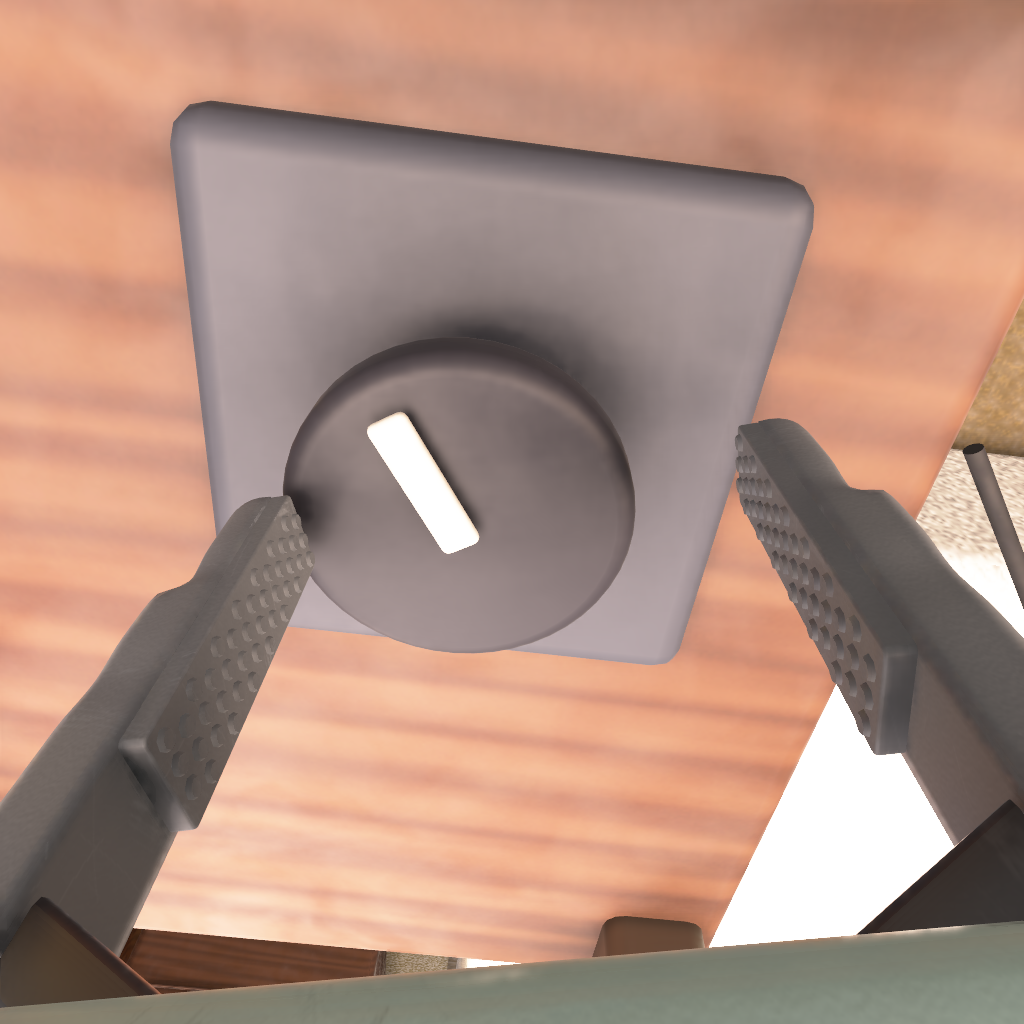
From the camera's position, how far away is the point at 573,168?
5.53 inches

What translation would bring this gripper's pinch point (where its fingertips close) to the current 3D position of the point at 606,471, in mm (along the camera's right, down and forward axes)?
(17, -5, 0)

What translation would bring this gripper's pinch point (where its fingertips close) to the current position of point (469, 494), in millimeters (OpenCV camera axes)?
(-8, -1, 4)

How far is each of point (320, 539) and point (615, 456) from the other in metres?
0.06

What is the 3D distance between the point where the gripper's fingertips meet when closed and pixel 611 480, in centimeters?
1.8

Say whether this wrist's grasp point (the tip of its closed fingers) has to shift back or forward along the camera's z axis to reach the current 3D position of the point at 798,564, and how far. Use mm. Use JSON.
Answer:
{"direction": "back", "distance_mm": 33}

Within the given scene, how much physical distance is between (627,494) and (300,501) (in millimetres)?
63

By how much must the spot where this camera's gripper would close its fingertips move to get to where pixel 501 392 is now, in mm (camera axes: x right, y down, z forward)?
(-2, -18, -7)

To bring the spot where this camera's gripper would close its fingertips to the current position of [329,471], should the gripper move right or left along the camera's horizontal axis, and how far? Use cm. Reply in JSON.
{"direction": "left", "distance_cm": 3.5}

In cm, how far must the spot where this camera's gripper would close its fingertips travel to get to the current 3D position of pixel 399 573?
3.1

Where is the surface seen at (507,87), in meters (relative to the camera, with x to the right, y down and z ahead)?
(-0.001, -0.081, 0.139)

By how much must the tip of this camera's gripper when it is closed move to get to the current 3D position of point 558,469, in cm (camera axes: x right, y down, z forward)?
(0.8, -0.5, 0.0)

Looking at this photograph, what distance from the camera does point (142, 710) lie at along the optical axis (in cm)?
8.8

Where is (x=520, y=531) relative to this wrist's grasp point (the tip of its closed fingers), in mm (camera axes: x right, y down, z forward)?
(1, 7, 8)

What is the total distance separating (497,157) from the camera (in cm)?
14.0

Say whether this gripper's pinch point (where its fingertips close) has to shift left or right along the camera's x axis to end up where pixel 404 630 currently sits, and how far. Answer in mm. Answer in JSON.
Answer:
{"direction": "left", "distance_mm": 24}

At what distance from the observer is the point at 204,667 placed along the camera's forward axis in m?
0.10

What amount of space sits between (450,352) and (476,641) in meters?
0.06

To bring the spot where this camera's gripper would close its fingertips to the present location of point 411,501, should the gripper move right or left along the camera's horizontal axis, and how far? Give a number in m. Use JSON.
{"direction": "left", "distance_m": 0.019}

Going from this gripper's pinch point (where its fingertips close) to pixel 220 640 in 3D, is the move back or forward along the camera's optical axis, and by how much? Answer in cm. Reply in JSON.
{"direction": "back", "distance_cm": 3.3}
